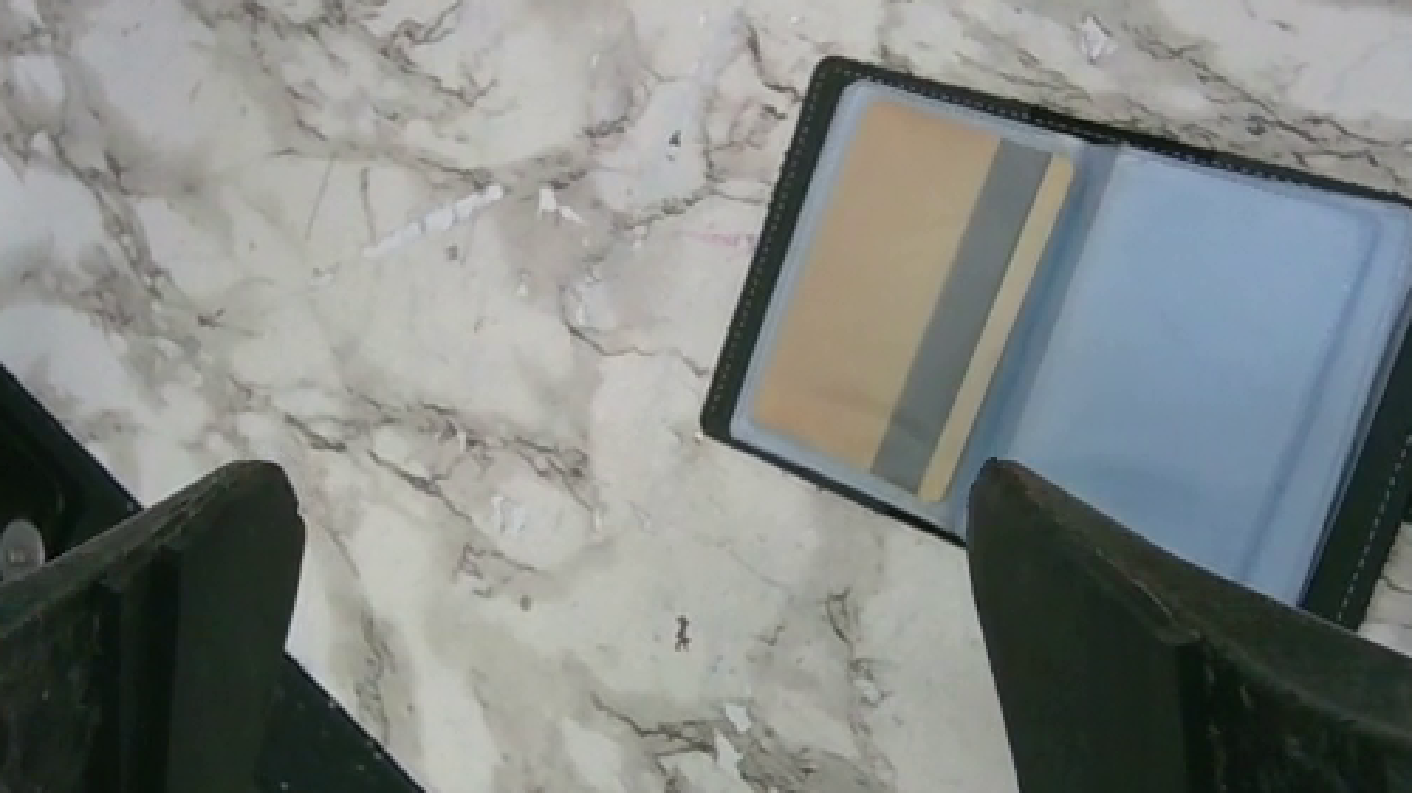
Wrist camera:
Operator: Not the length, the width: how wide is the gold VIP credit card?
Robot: 0.054 m.
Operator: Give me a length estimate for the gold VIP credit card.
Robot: 0.087 m.
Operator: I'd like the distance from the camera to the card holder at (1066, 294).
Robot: 0.275 m.
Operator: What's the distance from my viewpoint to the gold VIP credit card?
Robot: 0.292 m.
